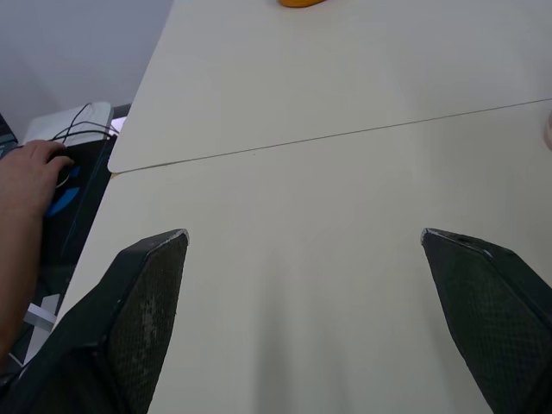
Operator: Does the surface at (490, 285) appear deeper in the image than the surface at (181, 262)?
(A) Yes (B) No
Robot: B
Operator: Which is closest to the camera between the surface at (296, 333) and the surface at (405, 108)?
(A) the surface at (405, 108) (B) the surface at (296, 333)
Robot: B
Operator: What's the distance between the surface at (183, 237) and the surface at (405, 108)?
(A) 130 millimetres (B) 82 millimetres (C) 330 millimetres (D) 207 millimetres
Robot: D
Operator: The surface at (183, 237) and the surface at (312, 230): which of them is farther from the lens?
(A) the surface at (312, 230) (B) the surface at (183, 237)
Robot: A
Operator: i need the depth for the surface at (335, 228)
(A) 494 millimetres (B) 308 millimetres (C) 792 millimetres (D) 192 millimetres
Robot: D
